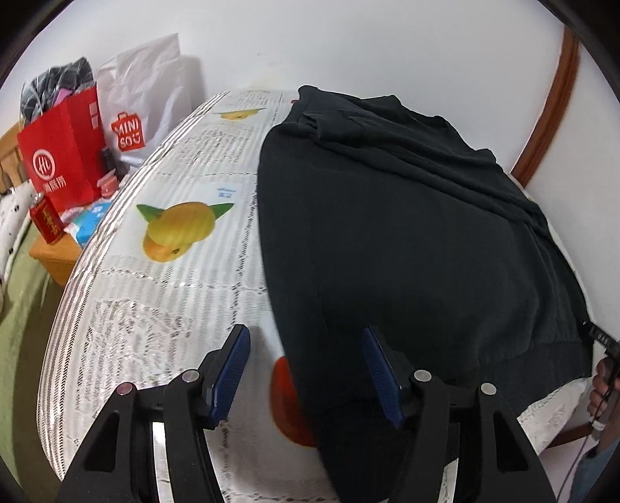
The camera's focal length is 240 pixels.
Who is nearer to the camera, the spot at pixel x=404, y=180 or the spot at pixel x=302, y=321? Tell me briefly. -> The spot at pixel x=302, y=321 is in front.
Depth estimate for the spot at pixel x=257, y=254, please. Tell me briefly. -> Around 0.157 meters.
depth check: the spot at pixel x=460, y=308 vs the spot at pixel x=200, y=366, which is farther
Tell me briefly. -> The spot at pixel x=460, y=308 is further.
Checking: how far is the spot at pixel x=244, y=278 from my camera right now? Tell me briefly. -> The spot at pixel x=244, y=278 sits about 0.144 meters away.
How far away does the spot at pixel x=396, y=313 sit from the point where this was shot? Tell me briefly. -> The spot at pixel x=396, y=313 sits about 0.137 meters away.
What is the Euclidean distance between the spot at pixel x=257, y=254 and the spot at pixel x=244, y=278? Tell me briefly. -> About 0.021 meters, straight-line.
